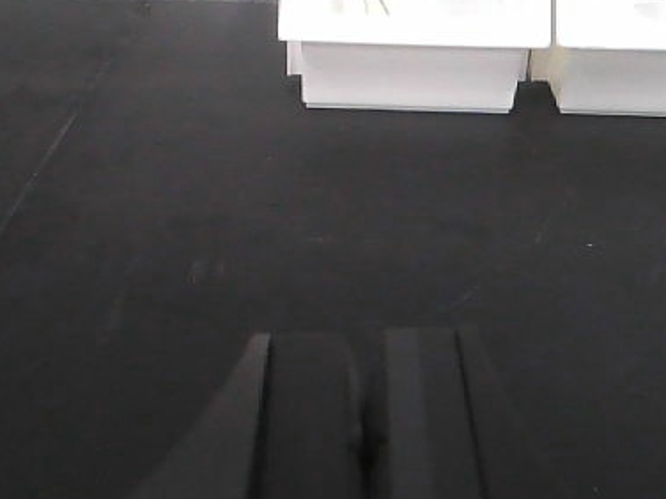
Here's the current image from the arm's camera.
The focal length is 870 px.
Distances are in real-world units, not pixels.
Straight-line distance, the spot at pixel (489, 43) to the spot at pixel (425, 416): 41.3 centimetres.
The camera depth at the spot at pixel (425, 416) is 9.4 centimetres.
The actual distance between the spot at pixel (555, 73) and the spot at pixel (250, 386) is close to 46.1 centimetres.
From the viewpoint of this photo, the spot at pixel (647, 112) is 52.1 centimetres away.
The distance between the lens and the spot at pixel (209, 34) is 63.2 centimetres.
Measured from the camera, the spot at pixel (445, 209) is 43.9 centimetres away.
